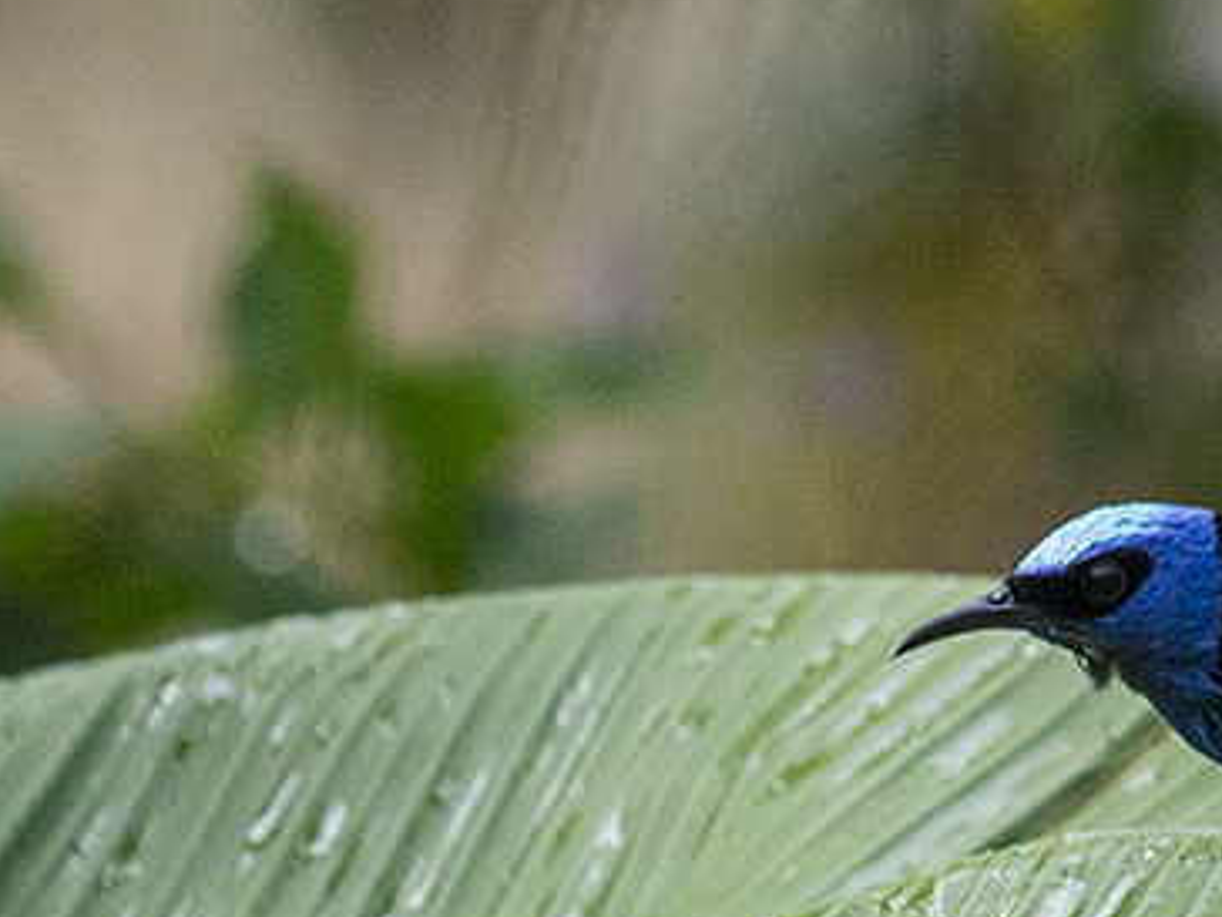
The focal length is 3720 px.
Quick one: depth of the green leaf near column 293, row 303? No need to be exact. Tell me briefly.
I'd estimate 0.75 metres.
